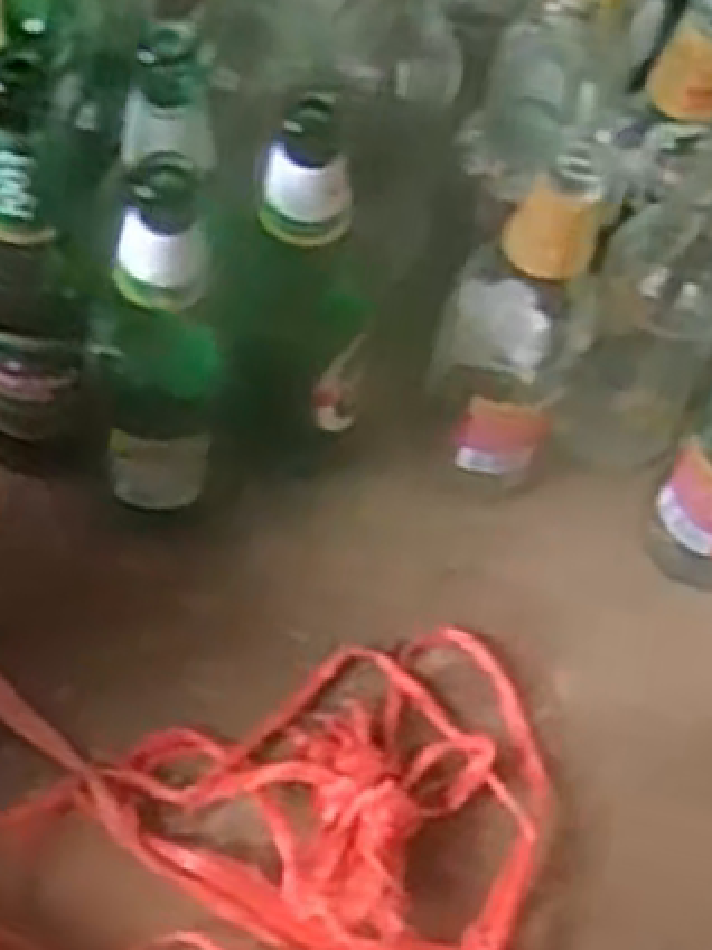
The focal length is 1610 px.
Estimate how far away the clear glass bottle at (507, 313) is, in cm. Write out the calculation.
Endpoints: (597, 148), (449, 464)
True span ~ 16.6 cm
Span in pixels = sqrt((597 - 449)**2 + (464 - 148)**2) = 349 px
Distance from the camera = focal length * true span / span in pixels = 1610 * 16.6 / 349 = 76.6 cm
